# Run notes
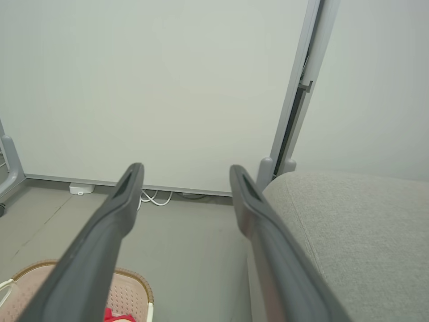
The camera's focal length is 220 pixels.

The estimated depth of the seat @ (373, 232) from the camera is 12.9 in.
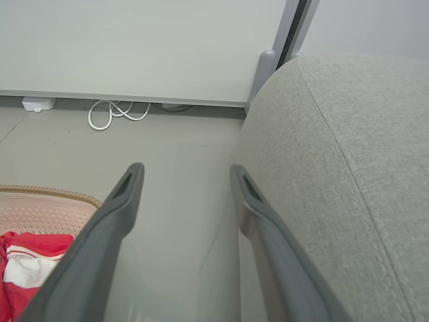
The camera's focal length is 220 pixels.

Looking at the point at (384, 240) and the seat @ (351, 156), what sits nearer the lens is the point at (384, 240).
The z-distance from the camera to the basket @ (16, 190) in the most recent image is 12.2 in.
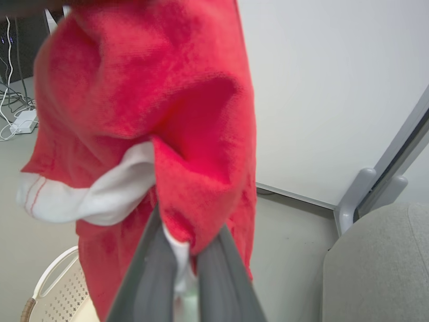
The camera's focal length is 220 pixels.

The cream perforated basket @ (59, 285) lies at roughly 14.8 in from the camera.
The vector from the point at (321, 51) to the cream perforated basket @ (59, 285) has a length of 29.2 in.
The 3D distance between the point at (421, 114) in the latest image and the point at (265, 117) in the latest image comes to 13.9 in.
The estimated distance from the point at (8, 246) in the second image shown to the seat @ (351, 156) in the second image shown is 18.0 in.
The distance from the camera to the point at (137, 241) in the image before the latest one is 17.5 in.
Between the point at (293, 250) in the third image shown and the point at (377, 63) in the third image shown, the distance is 20.8 in.
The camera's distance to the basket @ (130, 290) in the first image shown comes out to 17.4 in.
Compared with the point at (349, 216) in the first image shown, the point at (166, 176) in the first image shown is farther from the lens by 17.5 in.
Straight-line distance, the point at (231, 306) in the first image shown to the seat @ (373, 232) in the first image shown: 15.7 in.
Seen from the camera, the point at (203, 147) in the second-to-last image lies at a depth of 25.7 in.
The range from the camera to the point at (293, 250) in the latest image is 26.6 in.
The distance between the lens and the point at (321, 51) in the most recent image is 20.4 in.
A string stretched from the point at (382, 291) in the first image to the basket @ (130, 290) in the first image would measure 16.9 in.
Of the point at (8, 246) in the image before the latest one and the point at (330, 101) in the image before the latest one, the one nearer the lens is the point at (330, 101) in the image before the latest one.
